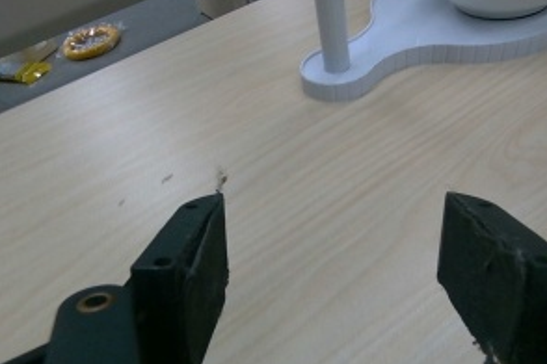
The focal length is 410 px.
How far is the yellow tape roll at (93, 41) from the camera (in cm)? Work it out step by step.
Actual size ≈ 27.5 cm
Edge pixels: (61, 50), (119, 35)
Size in pixels = √((119 − 61)² + (50 − 35)²) = 60 px
Depth = focal length × actual size / size in pixels = 410 × 27.5 / 60 = 187.9 cm
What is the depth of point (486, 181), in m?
0.23
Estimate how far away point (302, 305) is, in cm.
19.6
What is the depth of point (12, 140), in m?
0.35
